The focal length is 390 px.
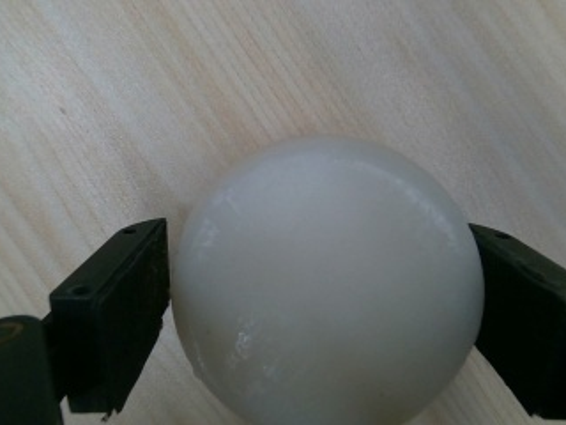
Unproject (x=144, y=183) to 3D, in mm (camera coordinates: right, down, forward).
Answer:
(-39, -8, 107)

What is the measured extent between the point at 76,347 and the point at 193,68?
2.96 inches

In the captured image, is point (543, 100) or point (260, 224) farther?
point (543, 100)

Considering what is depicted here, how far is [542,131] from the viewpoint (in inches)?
4.27

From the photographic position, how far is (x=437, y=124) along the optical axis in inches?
4.23

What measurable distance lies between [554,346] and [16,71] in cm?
13.9

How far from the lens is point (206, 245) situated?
71 millimetres

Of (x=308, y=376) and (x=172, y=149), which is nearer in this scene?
(x=308, y=376)

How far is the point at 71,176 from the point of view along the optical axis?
10.6 cm

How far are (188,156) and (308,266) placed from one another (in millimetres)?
55

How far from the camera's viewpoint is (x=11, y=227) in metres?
0.11

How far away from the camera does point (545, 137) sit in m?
0.11

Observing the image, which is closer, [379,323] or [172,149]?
[379,323]

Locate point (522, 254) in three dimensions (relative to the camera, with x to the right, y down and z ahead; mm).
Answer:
(47, 8, 77)

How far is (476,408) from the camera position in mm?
117

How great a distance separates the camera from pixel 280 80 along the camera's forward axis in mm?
105

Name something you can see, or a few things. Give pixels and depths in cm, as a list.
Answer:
- white ball (329, 285): 6.9 cm

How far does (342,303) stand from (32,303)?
94 mm
